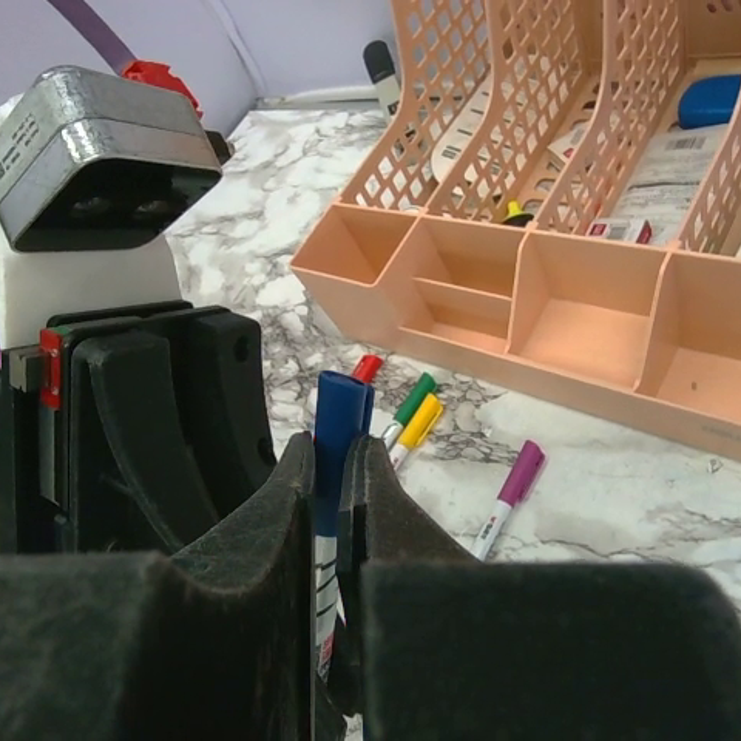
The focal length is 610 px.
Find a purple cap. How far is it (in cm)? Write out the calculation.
Location: (528, 462)
Edge pixels: (508, 503), (536, 447)
Apparent size = √((536 − 508)² + (503 − 447)²) = 63 px
Physical size ≈ 3.8 cm
Depth = focal length × physical size / apparent size = 610 × 3.8 / 63 = 36.8 cm
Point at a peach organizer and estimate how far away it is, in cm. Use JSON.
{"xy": [710, 351], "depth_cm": 35.7}
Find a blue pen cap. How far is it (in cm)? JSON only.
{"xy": [340, 412], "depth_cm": 13.9}
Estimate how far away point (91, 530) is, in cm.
16.1
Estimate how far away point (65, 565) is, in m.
0.03
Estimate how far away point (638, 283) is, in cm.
34.2
